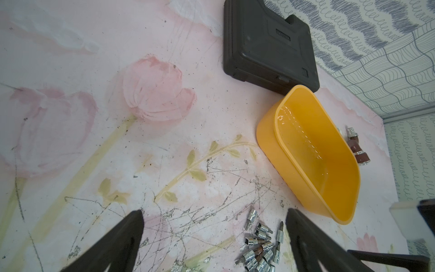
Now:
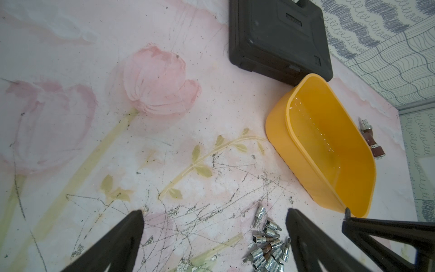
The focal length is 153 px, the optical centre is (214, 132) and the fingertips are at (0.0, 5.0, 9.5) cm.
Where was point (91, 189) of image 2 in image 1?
[89, 192]
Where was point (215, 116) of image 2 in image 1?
[210, 122]
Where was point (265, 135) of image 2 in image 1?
[256, 142]
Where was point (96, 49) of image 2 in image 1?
[98, 59]
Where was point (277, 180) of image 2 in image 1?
[269, 184]
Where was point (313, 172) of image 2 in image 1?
[300, 178]
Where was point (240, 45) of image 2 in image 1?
[234, 57]
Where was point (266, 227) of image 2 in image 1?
[258, 229]
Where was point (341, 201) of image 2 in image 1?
[327, 206]
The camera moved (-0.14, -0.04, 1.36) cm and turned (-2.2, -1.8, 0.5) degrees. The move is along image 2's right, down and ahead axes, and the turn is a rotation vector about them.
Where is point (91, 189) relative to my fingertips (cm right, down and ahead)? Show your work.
Match in image 1: (89, 192)
Lens distortion: small
Without the rotation = (89, 192) rotated by (2.2, 1.8, -0.5) degrees = (99, 185)
Parallax in x = 99 - 91 = 8 px, too small to triangulate
Estimated depth: about 17.1 cm
Right of the camera: about -13.8 cm
Down from the camera: about 6.0 cm
Offset = (right, down, depth) - fingertips = (-13.8, 6.0, 17.1) - (0.0, 5.0, 9.5) = (-13.8, 1.0, 7.6) cm
Between the fingers? no
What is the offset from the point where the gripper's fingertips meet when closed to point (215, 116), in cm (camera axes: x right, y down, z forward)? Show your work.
Match in image 1: (210, 122)
Lens distortion: small
Without the rotation = (210, 122) rotated by (2.2, 1.8, -0.5) degrees = (215, 116)
Parallax in x = 215 - 215 = 0 px, too small to triangulate
Estimated depth: about 25.8 cm
Right of the camera = (x - centre x) * depth / focal length = (215 - 214) * 25.8 / 153 = 0.2 cm
Down from the camera = (y - centre y) * depth / focal length = (116 - 132) * 25.8 / 153 = -2.7 cm
Offset = (right, down, depth) - fingertips = (0.2, -2.7, 25.8) - (0.0, 5.0, 9.5) = (0.2, -7.7, 16.3) cm
Between the fingers? no
